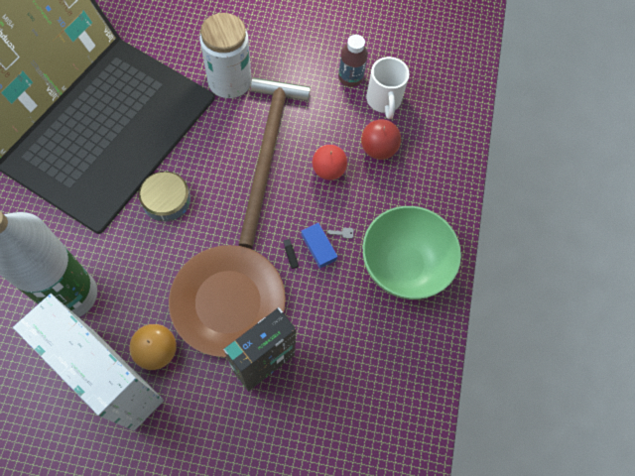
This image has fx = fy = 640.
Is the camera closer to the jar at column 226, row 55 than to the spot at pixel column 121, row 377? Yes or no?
no
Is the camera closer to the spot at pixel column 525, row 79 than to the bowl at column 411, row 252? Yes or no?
no
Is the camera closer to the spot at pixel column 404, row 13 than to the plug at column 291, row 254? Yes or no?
no
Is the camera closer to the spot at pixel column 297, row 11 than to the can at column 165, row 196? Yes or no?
no
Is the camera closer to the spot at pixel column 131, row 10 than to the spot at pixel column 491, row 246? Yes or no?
yes
